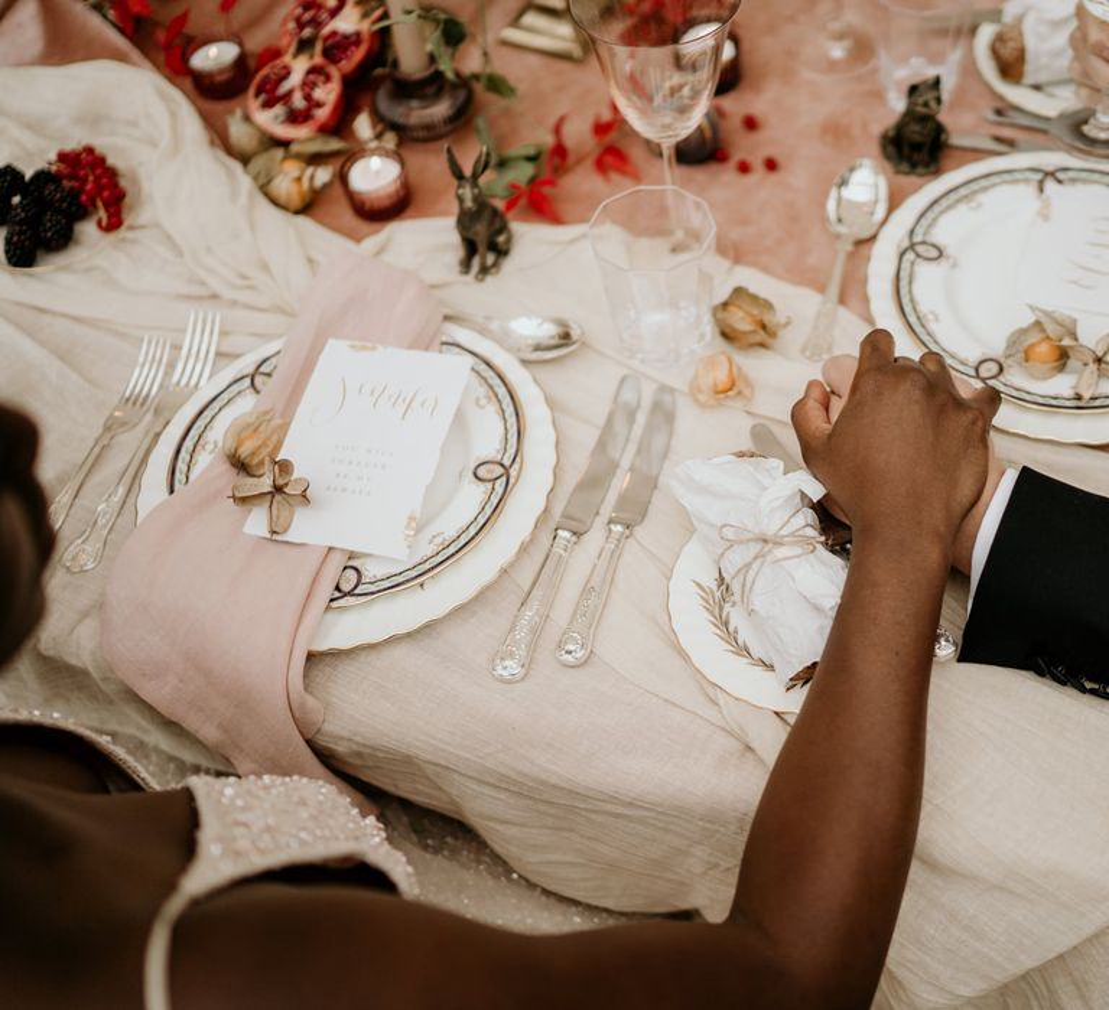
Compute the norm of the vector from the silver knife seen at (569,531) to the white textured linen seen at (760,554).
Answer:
13cm
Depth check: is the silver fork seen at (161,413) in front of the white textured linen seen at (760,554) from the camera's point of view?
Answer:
No
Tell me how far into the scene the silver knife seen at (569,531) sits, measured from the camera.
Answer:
85cm
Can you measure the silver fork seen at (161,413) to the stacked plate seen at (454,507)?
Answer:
25cm
